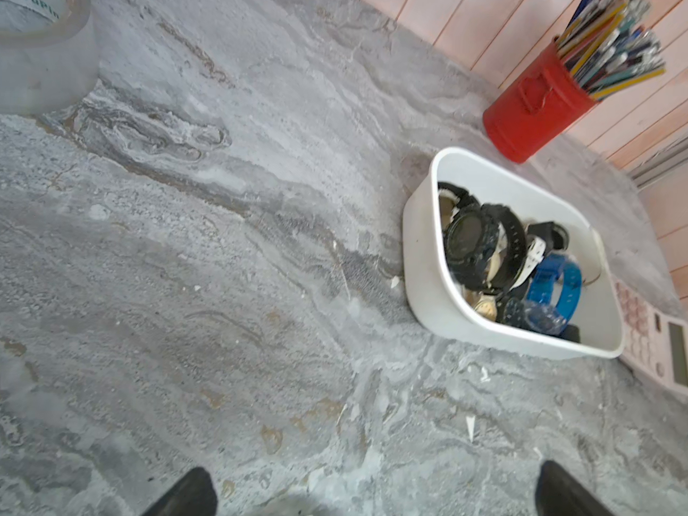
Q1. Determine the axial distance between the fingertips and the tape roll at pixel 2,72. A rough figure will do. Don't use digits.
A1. Sixteen centimetres.

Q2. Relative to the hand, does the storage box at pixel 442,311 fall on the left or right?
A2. Right.

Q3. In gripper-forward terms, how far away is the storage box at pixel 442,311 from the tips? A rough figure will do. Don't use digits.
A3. Seventeen centimetres.

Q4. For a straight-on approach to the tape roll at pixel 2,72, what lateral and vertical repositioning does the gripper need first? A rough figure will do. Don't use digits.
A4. Twenty centimetres to the left; nine centimetres up.

